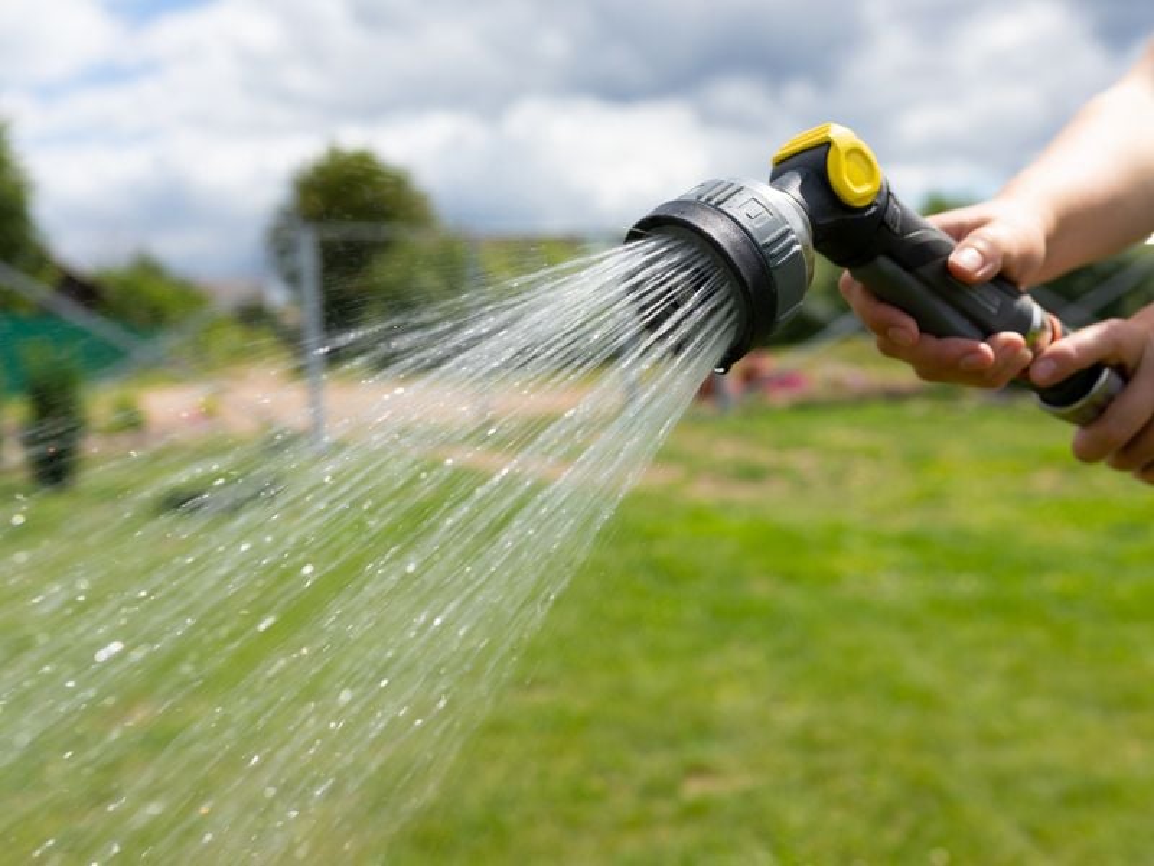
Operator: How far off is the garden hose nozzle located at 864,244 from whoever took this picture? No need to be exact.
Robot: It's roughly 79 cm from the lens.
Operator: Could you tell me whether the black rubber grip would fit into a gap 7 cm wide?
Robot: Yes.
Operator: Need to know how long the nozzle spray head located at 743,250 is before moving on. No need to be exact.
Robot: My estimate is 6 cm.
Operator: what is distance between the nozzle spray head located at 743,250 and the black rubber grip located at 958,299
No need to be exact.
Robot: Looks like 16 cm.
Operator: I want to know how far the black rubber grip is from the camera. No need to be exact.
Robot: Approximately 82 cm.
